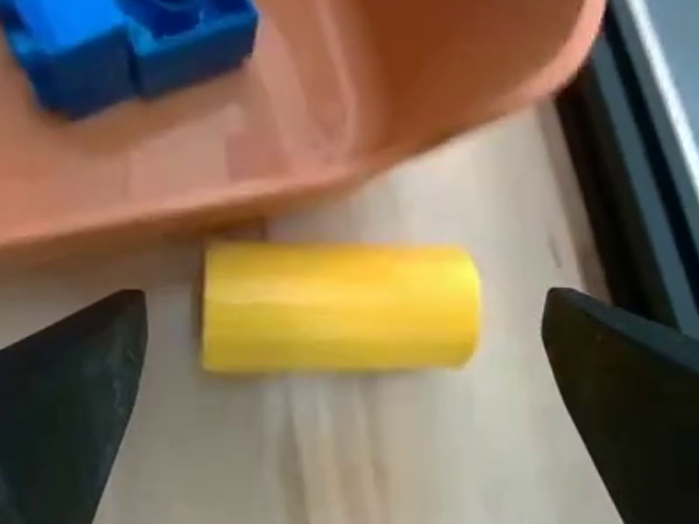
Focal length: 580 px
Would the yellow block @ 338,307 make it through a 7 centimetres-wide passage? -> yes
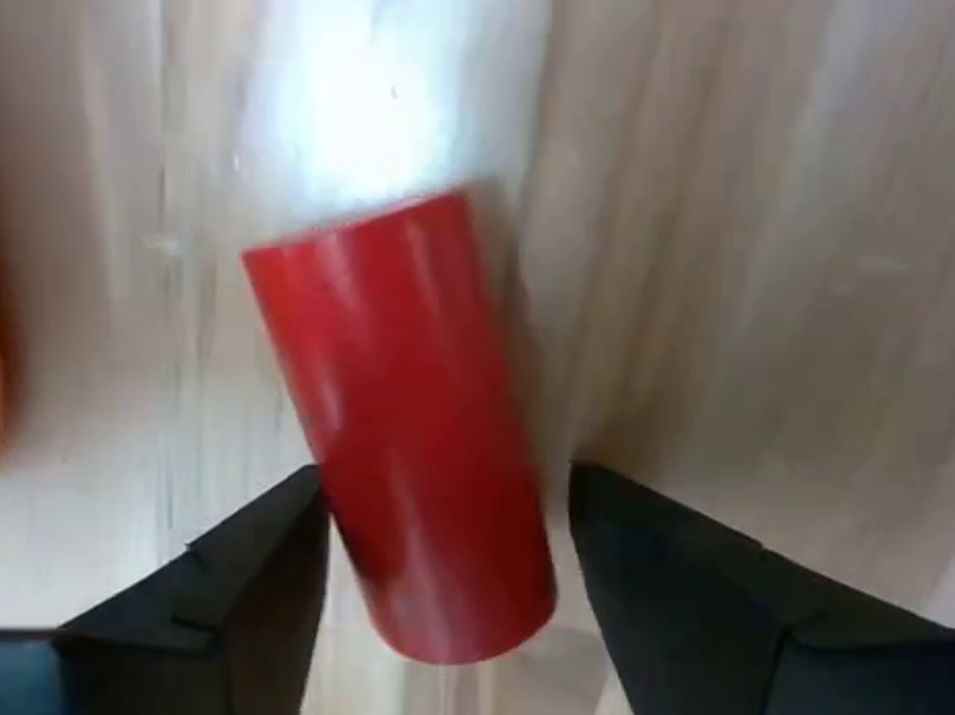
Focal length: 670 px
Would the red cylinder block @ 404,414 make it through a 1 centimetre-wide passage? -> no
